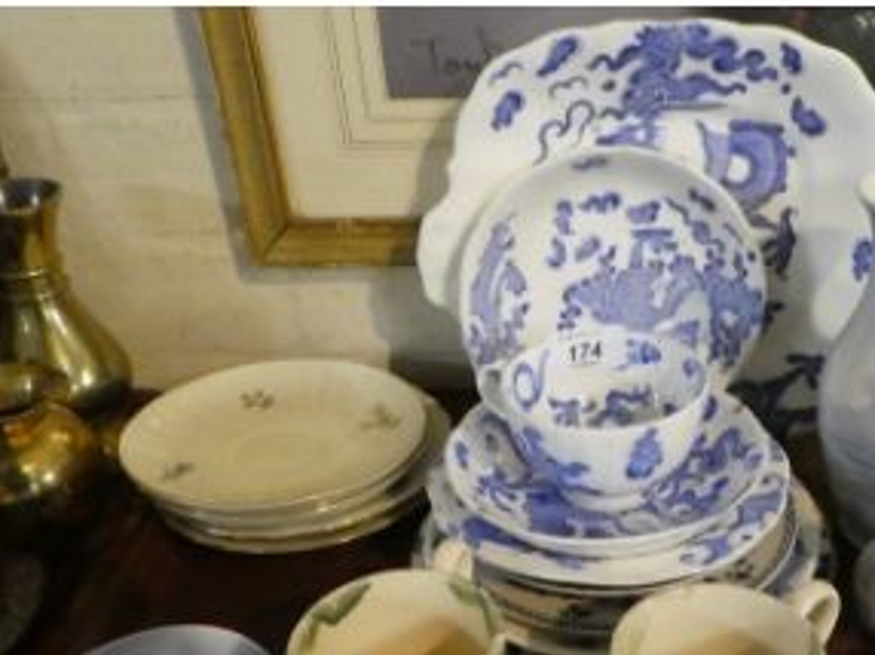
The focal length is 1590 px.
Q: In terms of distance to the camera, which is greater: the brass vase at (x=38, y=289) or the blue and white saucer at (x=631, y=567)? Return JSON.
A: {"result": "brass vase"}
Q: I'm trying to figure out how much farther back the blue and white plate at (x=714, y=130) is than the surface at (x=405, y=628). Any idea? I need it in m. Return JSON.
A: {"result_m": 0.109}
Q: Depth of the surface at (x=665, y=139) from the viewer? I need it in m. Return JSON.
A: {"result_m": 0.761}
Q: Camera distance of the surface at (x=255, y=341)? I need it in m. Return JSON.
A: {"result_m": 0.881}
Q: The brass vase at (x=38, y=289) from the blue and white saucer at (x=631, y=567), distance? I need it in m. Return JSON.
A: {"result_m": 0.334}
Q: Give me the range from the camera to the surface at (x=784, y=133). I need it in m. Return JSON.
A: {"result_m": 0.752}
